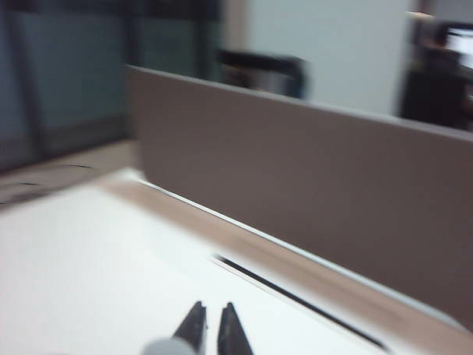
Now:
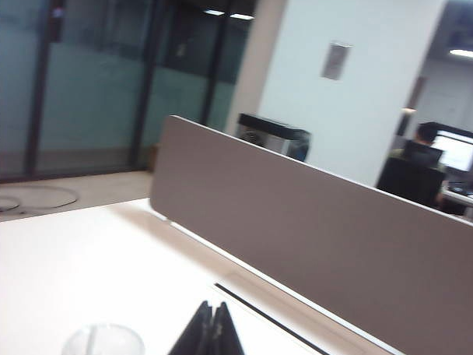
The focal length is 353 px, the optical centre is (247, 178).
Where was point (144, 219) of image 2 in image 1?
[136, 191]
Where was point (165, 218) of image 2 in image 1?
[158, 187]
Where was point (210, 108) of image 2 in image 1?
[205, 53]
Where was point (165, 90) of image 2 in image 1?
[154, 43]
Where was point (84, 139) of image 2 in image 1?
[83, 111]
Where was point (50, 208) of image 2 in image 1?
[62, 187]
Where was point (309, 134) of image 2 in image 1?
[303, 61]
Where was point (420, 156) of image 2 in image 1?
[442, 64]
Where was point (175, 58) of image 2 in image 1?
[157, 5]
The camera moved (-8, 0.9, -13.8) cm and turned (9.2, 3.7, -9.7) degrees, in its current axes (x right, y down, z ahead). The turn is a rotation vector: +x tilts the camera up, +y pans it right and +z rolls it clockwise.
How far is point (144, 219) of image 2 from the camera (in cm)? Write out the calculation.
Match in image 1: (136, 191)
Lens distortion: small
With the camera's turn undone = (136, 191) rotated by (-9.2, -3.7, 9.7) degrees = (103, 227)
Disparity in x = 103 - 144 = -41 px
Pixels from centre = 103 - 247 = -144 px
Depth = (focal length * move right - pixels from centre * move ahead) / disparity = (353 * (-8) - (-144) * (-13.8)) / (-41) = (-2824 - 1987.2) / (-41) = -4811.2 / (-41) = 117.3 cm
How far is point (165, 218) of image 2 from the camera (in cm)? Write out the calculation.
Match in image 1: (158, 187)
Lens distortion: small
With the camera's turn undone = (158, 187) rotated by (-9.2, -3.7, 9.7) degrees = (127, 227)
Disparity in x = 127 - 165 = -38 px
Pixels from centre = 127 - 247 = -120 px
Depth = (focal length * move right - pixels from centre * move ahead) / disparity = (353 * (-8) - (-120) * (-13.8)) / (-38) = (-2824 - 1656) / (-38) = -4480 / (-38) = 117.9 cm
